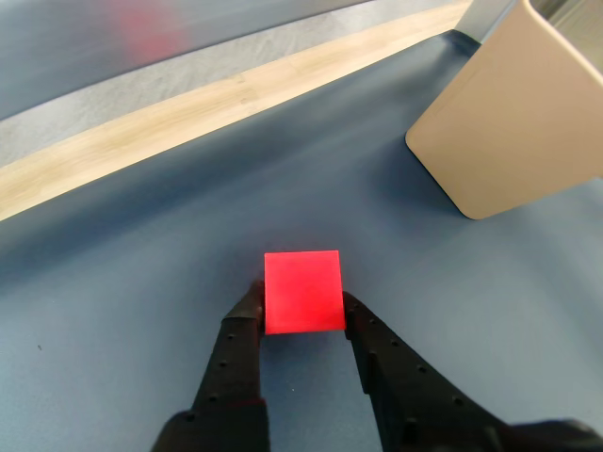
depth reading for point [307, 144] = 0.221 meters
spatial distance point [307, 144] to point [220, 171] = 0.049 meters
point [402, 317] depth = 0.185 meters
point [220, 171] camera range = 0.202 meters
